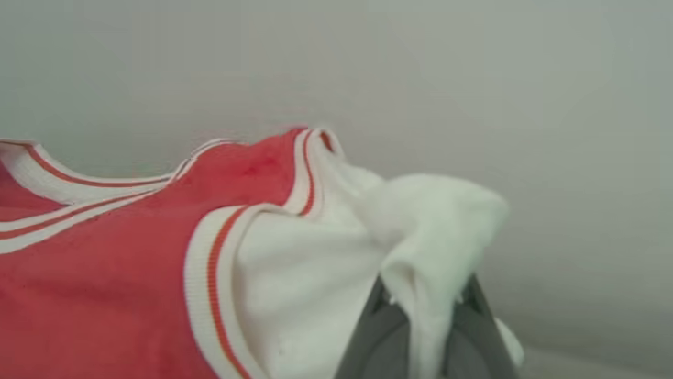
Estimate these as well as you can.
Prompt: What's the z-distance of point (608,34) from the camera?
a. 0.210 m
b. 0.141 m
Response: a

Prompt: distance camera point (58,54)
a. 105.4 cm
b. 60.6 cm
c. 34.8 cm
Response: c

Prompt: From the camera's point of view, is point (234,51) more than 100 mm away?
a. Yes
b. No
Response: a

